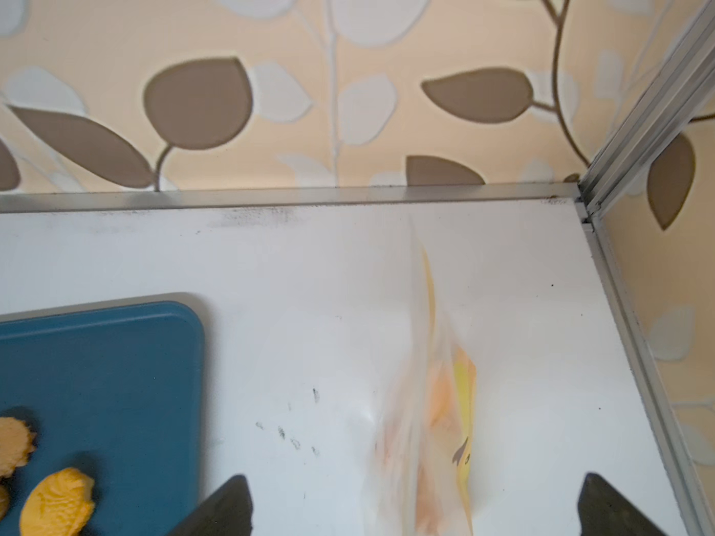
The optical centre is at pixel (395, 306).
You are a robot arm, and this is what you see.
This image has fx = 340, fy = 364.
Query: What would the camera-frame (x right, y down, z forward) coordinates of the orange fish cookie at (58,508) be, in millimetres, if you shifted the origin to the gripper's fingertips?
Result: (-238, 80, 137)
